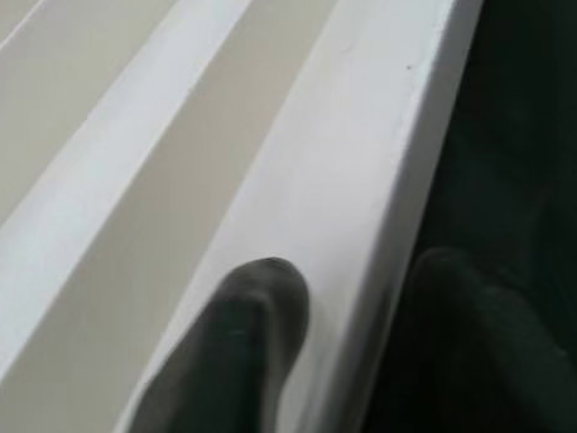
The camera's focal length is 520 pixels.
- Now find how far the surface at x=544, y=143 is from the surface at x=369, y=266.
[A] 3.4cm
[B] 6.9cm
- B
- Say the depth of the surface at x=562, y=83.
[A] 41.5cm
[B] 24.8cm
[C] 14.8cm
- C
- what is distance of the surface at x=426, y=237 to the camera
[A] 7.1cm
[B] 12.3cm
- B
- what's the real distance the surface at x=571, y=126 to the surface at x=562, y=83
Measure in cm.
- 1.8cm
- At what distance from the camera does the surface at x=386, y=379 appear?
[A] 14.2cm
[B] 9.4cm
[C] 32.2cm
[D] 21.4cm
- B
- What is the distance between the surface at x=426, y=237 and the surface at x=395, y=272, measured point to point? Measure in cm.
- 2.1cm
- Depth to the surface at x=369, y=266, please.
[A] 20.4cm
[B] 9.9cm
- B
